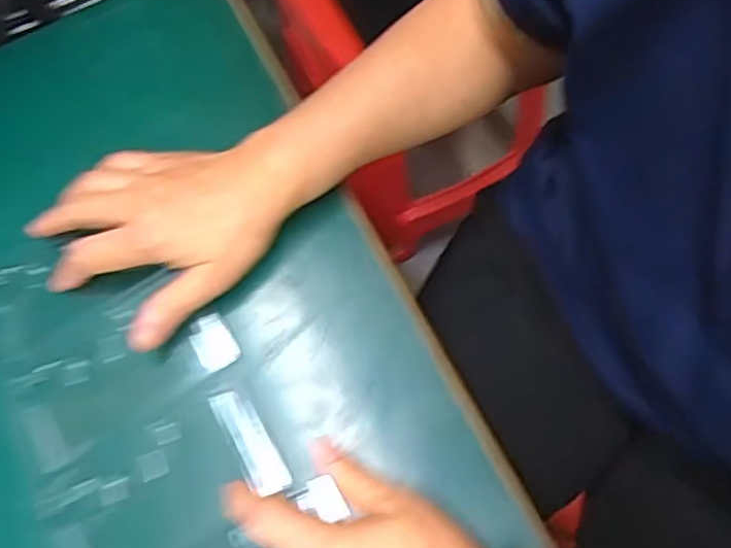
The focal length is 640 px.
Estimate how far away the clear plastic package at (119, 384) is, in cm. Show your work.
Opposite edges: (20, 413), (231, 330)
True size ≈ 13.7 cm
Apparent size = √((231 - 20)² + (413 - 330)²) = 227 px
Distance = focal length · true size / apparent size = 640 · 13.7 / 227 = 38.6 cm
